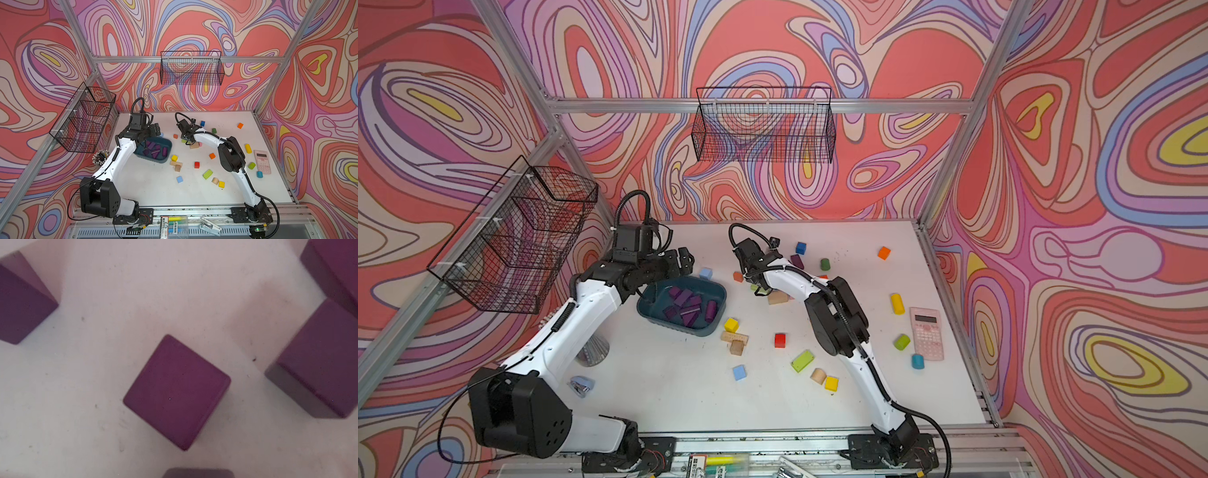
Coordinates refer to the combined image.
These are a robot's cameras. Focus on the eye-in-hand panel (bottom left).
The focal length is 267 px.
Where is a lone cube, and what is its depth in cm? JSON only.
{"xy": [177, 390], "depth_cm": 9.9}
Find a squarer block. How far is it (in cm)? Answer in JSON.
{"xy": [329, 360], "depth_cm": 9.4}
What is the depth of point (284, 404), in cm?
12.2
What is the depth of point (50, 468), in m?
0.13
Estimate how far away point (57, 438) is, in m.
0.13
